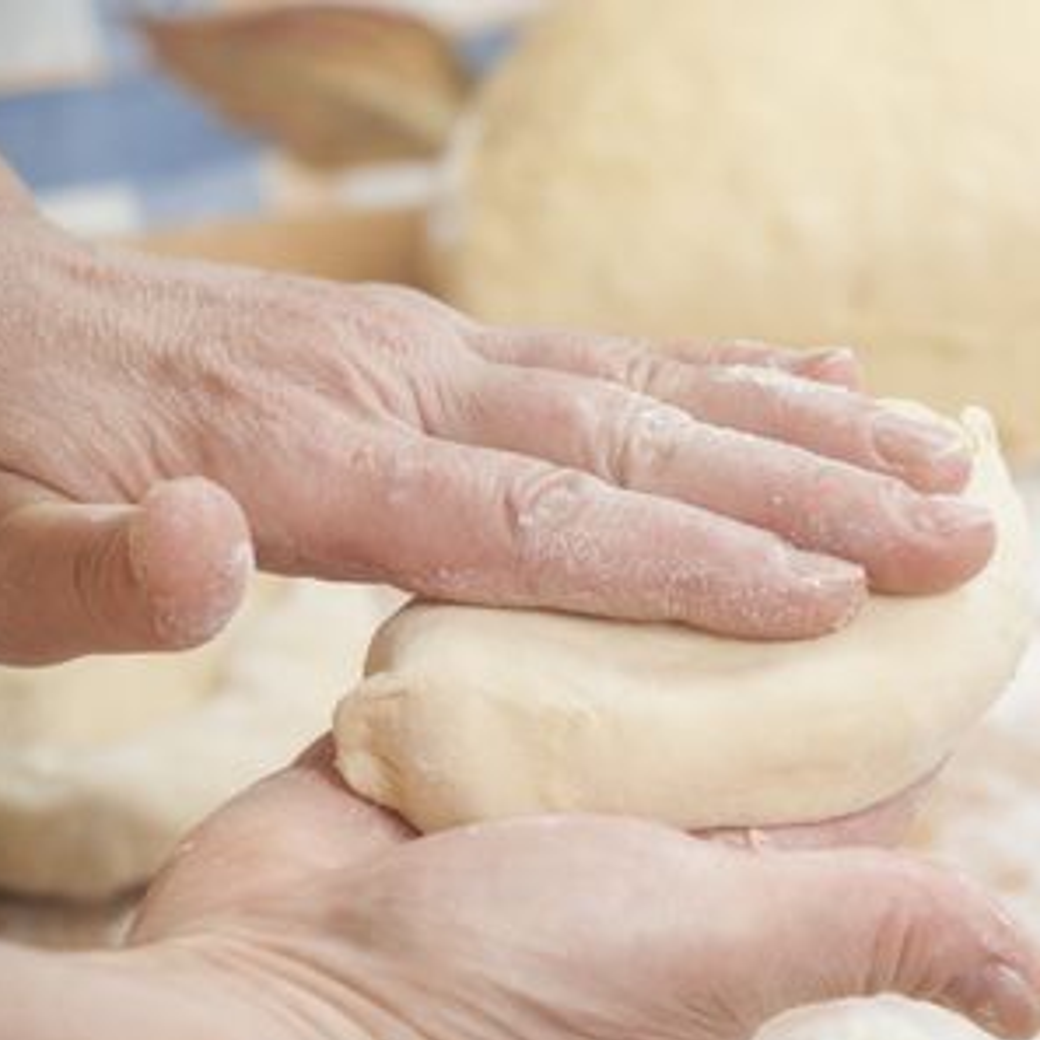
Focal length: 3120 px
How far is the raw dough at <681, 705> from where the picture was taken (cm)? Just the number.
49.8
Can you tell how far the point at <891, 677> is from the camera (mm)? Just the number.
504
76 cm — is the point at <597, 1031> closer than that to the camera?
yes
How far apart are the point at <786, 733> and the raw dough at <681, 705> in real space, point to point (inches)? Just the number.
0.7
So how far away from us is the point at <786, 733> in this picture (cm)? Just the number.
50.0
